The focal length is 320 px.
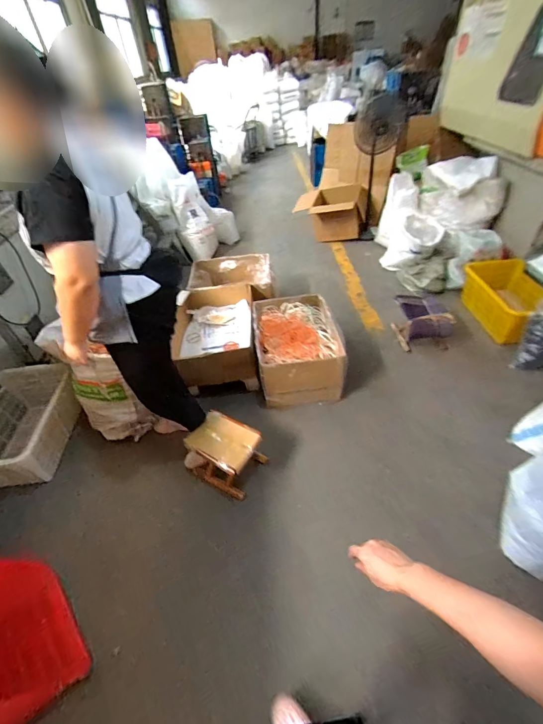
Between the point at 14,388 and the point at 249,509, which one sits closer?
the point at 249,509

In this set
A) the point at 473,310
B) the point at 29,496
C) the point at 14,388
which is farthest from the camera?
the point at 473,310

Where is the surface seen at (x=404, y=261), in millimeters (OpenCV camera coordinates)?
(983, -747, 2411)

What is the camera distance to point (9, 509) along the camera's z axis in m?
1.460

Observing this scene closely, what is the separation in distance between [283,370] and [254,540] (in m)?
0.767

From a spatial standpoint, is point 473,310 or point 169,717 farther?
point 473,310

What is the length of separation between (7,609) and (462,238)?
9.746 ft

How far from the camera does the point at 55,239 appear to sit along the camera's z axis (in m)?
0.813

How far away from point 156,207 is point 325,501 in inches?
93.81

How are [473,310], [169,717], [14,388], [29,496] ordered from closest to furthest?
[169,717]
[29,496]
[14,388]
[473,310]

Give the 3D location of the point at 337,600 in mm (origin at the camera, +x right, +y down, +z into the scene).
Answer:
(254, 919, 1252)

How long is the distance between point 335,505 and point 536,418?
0.928 meters

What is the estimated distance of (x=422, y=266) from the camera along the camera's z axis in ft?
7.690

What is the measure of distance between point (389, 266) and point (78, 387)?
2.229 meters

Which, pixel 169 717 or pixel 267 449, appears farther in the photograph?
pixel 267 449

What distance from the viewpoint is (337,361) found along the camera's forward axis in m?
1.615

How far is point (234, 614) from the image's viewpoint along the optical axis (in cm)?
127.1

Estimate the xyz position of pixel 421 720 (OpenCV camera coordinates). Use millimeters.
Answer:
(470, 1121, 1015)

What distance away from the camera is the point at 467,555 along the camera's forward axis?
1.255m

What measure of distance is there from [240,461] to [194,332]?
0.938 meters

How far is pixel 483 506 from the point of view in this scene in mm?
1491

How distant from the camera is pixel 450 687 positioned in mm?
1034

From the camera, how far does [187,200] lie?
255.0 cm
